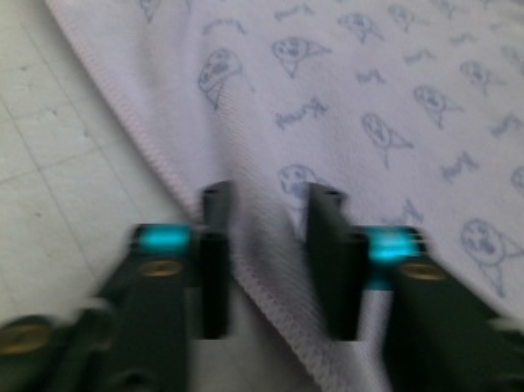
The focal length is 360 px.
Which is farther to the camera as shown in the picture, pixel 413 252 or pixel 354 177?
pixel 354 177

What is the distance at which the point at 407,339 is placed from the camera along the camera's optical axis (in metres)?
0.064

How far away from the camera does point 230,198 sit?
9.0 centimetres

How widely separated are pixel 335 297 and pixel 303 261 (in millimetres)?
17

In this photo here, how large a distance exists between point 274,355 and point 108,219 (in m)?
0.062

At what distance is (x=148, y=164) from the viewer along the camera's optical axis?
0.109 meters

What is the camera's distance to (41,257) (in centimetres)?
9.4

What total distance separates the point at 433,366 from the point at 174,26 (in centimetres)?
15.5

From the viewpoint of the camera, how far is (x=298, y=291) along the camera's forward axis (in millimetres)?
91

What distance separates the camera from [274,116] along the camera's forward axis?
0.142 m

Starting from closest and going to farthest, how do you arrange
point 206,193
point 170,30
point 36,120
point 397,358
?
point 397,358 < point 206,193 < point 36,120 < point 170,30

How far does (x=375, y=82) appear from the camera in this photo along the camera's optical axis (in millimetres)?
186

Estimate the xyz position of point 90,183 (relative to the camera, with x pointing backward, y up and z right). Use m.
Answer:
(-0.110, 0.004, -0.055)

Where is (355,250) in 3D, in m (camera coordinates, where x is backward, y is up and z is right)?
(-0.076, -0.011, 0.019)

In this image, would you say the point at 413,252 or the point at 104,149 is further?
the point at 104,149

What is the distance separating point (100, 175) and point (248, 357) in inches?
2.85

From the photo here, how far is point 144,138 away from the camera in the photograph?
10.6 centimetres
